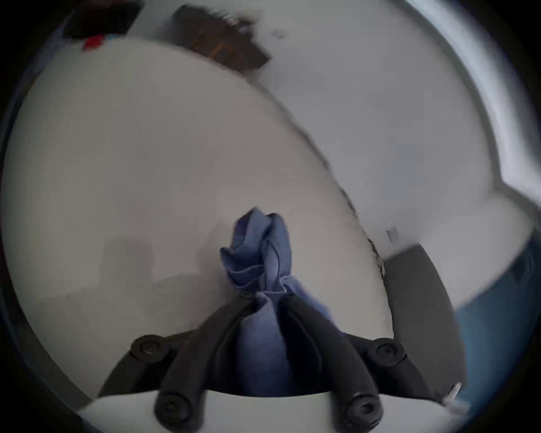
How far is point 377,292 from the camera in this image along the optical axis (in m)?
0.72

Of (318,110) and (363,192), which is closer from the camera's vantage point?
(318,110)

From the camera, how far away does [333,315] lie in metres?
0.29

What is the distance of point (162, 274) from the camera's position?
0.12 meters

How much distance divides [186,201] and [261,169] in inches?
8.69

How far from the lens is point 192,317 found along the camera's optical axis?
12.1 cm

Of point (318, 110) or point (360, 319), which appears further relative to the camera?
point (318, 110)

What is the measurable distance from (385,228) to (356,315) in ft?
4.07

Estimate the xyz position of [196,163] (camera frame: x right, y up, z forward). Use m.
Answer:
(-0.112, 0.080, 0.216)

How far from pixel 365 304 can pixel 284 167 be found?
0.59 m

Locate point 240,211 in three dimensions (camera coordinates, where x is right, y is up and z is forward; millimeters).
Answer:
(-46, 8, 242)

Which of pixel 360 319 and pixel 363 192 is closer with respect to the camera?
pixel 360 319

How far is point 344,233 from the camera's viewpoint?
0.68m

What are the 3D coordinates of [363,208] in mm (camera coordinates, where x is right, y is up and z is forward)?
(834, 76, 1297)

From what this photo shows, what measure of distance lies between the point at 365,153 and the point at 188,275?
55.32 inches

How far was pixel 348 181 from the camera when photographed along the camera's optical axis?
1253 millimetres

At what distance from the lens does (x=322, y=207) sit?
0.59 metres

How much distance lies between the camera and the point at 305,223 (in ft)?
1.31

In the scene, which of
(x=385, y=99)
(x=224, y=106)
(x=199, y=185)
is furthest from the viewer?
(x=385, y=99)

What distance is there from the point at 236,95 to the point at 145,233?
663 mm

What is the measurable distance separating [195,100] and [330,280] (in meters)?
0.55

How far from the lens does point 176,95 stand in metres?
0.24

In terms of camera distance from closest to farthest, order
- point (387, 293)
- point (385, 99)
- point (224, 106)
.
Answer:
point (224, 106)
point (385, 99)
point (387, 293)
